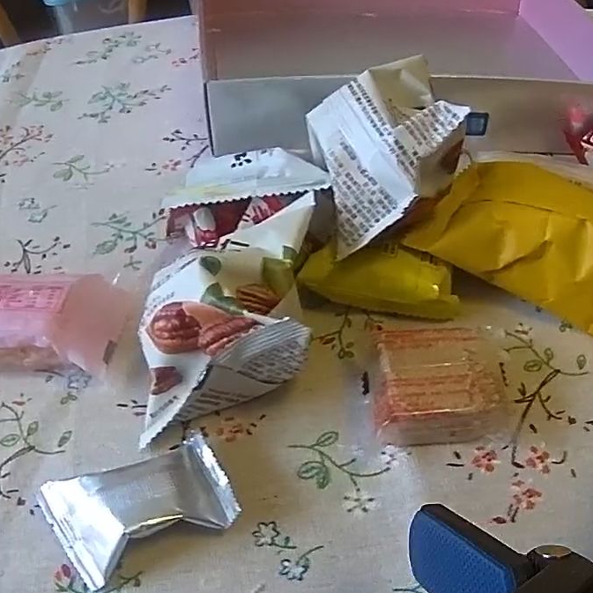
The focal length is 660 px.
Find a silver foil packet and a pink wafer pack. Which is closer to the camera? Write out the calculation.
Silver foil packet: pixel (138, 508), depth ≈ 19.8 cm
Pink wafer pack: pixel (11, 324), depth ≈ 24.4 cm
Depths: 19.8 < 24.4
Closer to the camera: silver foil packet
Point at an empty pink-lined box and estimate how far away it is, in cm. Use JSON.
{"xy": [381, 19], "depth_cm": 42.0}
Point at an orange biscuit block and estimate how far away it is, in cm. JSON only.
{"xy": [439, 381], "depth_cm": 20.5}
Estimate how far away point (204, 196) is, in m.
0.244
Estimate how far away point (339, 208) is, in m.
0.233
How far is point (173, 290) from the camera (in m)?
0.215
